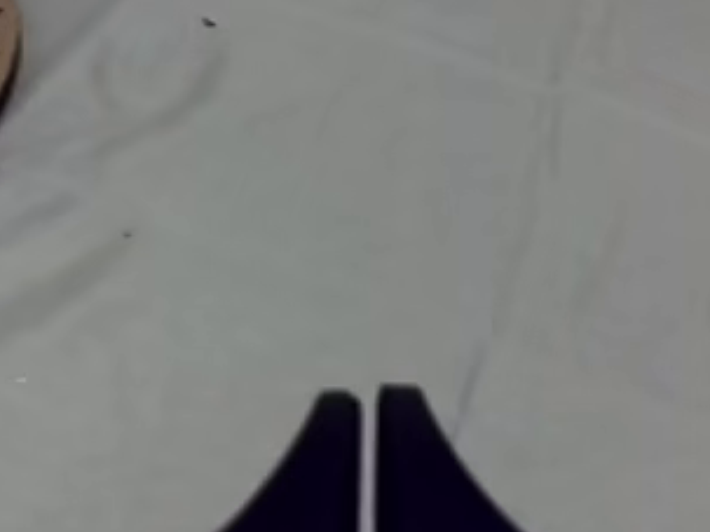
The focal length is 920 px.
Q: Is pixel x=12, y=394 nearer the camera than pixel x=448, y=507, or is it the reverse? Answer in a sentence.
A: Pixel x=448, y=507 is in front.
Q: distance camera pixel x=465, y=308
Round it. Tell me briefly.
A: Depth: 34 cm.
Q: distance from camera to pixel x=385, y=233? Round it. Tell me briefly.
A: 36 cm or so.
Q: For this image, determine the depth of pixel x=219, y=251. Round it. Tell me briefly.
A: Estimated at 34 cm.
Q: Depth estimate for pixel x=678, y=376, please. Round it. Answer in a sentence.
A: Pixel x=678, y=376 sits about 34 cm away.
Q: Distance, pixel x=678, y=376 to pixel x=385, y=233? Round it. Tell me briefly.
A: About 13 cm.
